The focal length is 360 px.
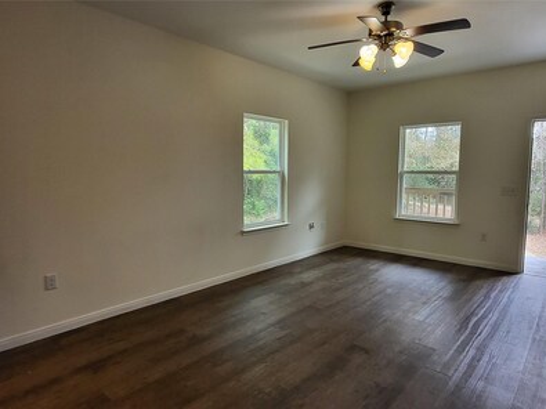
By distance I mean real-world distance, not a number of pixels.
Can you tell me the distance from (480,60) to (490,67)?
402mm

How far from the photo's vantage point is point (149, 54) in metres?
3.21

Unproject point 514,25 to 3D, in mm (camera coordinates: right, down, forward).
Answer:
(2048, -1514, 3064)

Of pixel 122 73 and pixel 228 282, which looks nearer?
pixel 122 73

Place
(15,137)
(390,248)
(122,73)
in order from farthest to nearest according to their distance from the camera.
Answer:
(390,248) → (122,73) → (15,137)

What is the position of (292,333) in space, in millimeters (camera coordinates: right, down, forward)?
(151, 998, 2813)

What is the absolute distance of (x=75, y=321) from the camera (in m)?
2.90

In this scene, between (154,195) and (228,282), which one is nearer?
(154,195)

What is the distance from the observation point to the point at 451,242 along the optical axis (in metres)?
4.96

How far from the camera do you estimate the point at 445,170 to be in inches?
196

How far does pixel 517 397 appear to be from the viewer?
6.59 ft

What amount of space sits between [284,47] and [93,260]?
8.81 ft

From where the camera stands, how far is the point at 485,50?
371 cm

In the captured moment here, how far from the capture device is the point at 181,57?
3.45 meters

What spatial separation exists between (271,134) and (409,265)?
8.12 feet

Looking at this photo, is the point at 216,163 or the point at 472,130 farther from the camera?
the point at 472,130

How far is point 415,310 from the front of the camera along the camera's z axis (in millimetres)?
3255

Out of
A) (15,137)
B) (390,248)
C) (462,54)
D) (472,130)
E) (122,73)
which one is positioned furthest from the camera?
(390,248)

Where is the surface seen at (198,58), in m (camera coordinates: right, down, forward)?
(-0.73, -1.43, 3.60)

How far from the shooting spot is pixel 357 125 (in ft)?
18.9

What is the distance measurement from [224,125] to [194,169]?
0.63 meters

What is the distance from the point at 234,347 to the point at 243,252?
1761 millimetres

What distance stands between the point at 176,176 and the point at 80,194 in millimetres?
878
